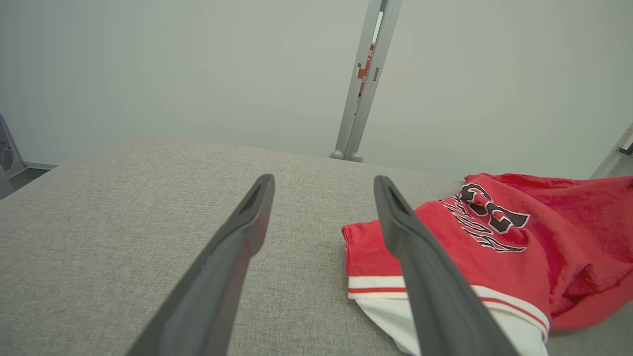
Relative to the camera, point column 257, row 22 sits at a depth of 22.7 in.
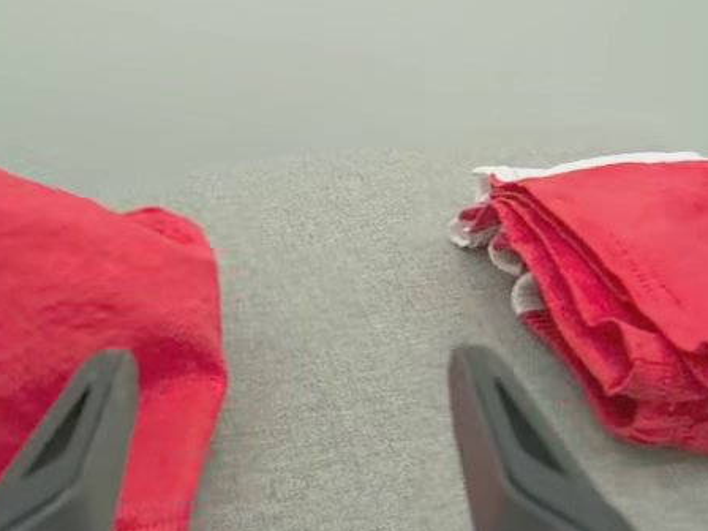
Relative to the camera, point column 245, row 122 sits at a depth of 30.6 in.
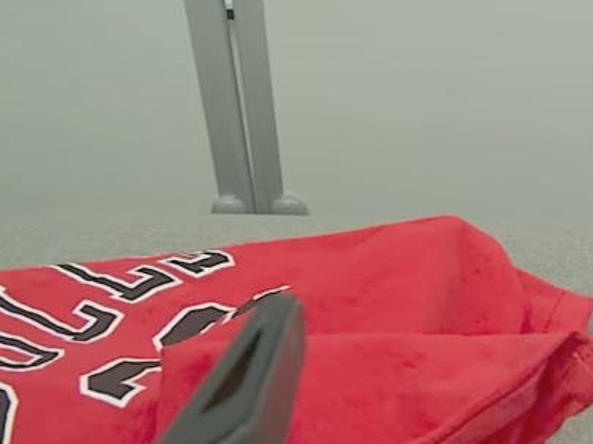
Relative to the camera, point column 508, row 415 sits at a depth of 7.5 in.
